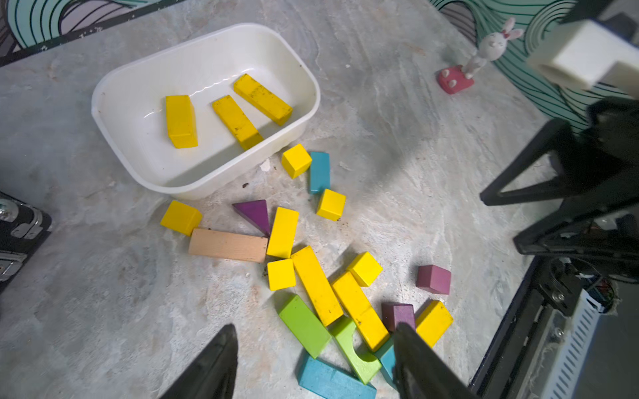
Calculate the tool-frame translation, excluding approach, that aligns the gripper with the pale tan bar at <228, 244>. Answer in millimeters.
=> Left: 105 mm, down: 77 mm
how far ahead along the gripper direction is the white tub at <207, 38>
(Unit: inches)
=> 11.4 in
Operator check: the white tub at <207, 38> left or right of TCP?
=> Left
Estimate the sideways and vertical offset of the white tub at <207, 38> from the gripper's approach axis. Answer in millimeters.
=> Left: 140 mm, up: 136 mm
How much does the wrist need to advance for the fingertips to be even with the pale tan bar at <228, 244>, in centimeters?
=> 15.9 cm
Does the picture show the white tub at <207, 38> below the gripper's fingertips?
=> No
